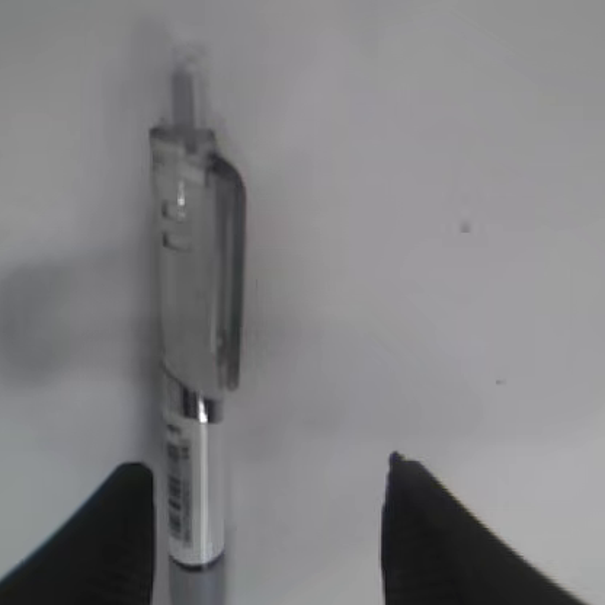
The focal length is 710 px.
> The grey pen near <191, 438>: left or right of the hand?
left
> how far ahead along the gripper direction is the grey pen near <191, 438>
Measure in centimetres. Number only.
1.6
